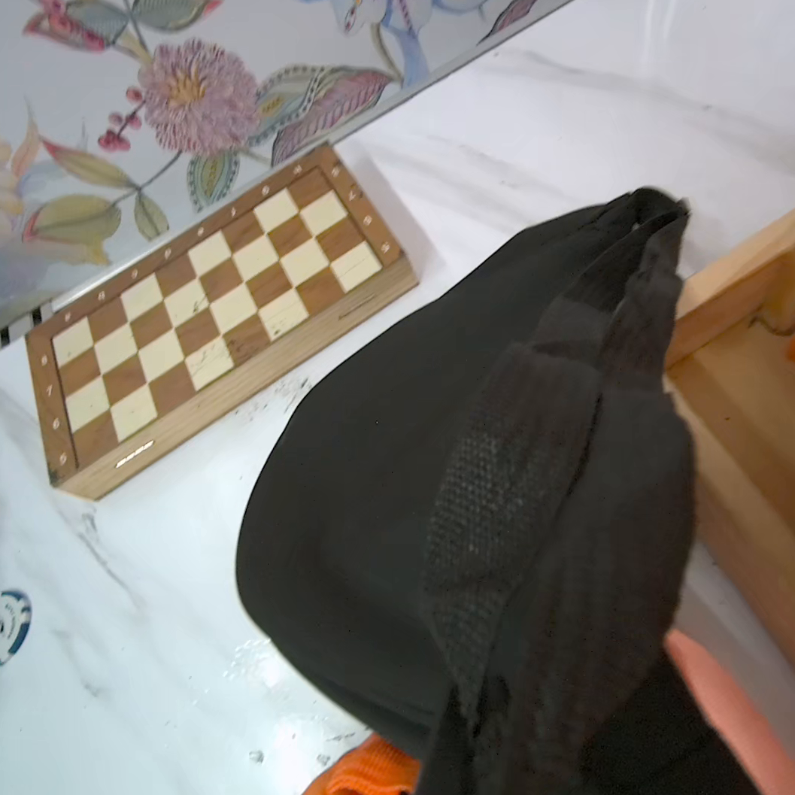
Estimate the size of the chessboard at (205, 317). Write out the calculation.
Actual size ≈ 23.6 cm
Edge pixels: (41, 429), (372, 206)
Apparent size = √((372 − 41)² + (429 − 206)²) = 399 px
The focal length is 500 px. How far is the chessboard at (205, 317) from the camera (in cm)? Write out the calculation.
Distance = focal length × actual size / apparent size = 500 × 23.6 / 399 = 29.6 cm
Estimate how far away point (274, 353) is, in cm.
29.4
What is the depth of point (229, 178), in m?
0.452
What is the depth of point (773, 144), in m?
0.317
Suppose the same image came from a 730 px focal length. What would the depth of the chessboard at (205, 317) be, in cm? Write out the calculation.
Distance = focal length × actual size / apparent size = 730 × 23.6 / 399 = 43.2 cm
